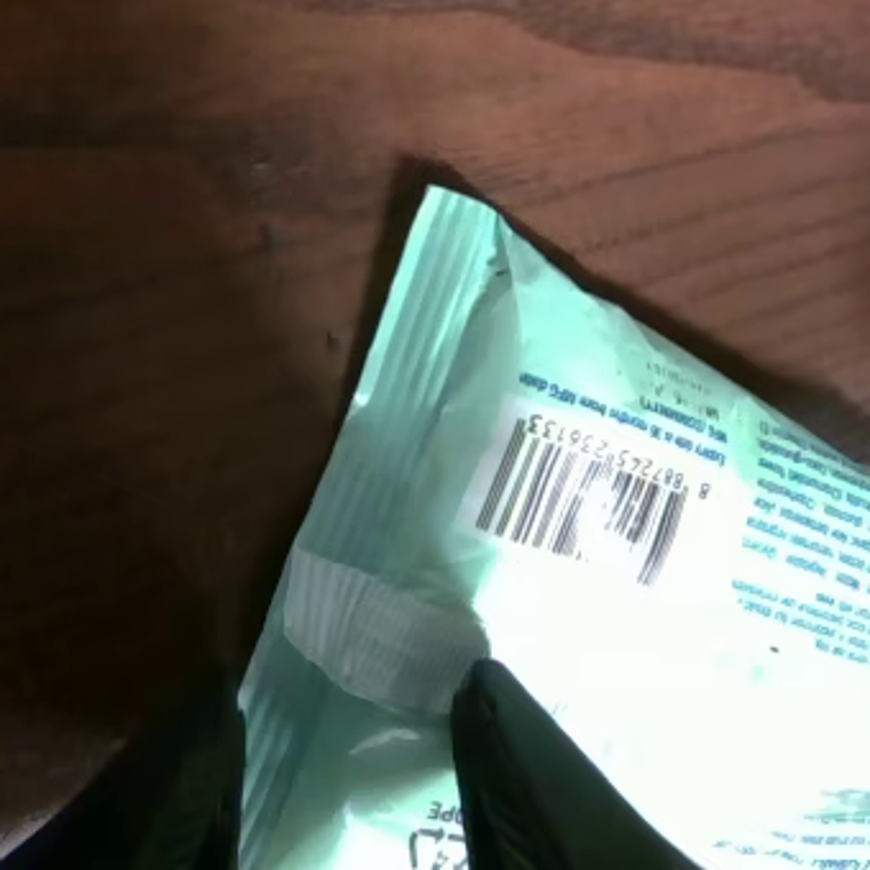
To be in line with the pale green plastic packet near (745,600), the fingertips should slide 2 inches to the right.
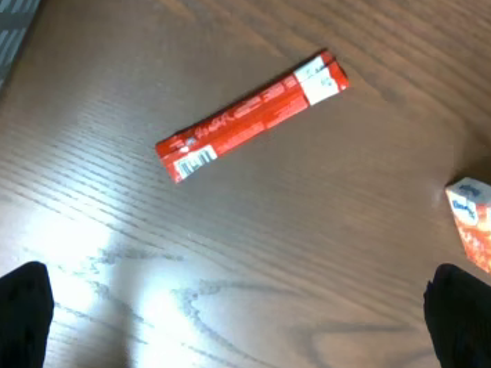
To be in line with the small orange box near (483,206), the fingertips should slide 7 inches to the right.
